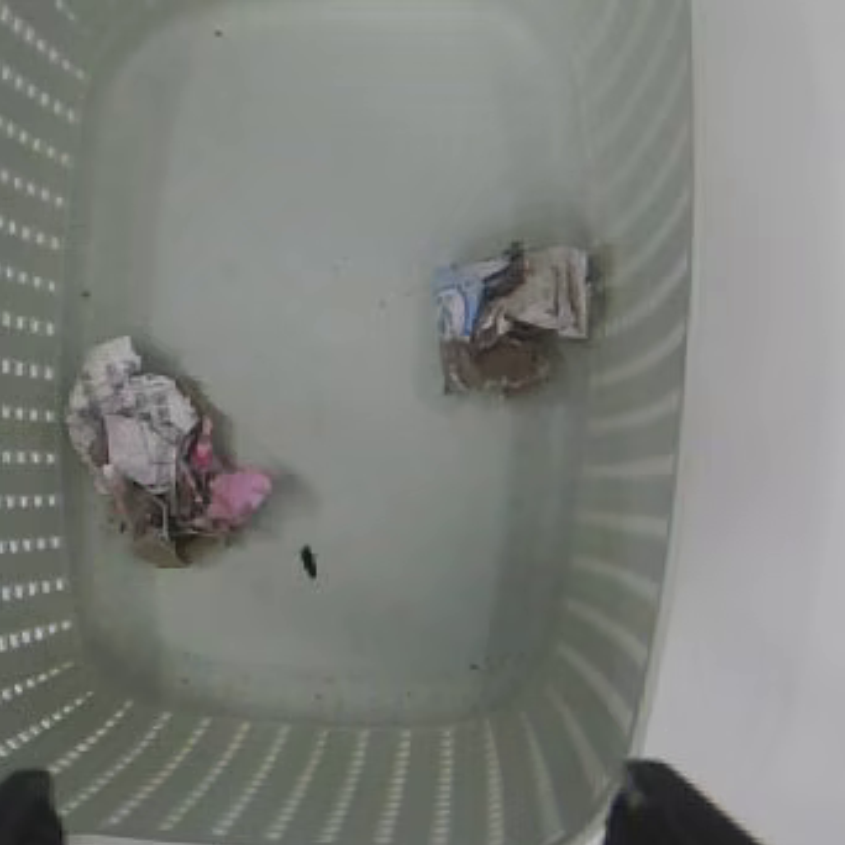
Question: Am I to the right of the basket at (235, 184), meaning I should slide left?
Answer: yes

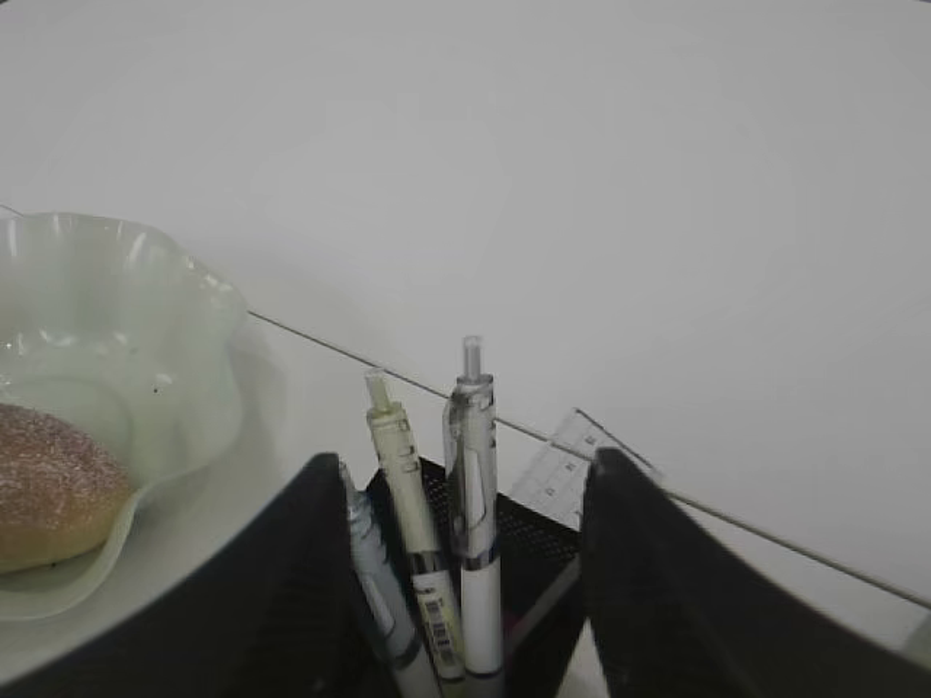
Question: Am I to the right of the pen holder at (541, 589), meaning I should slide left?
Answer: no

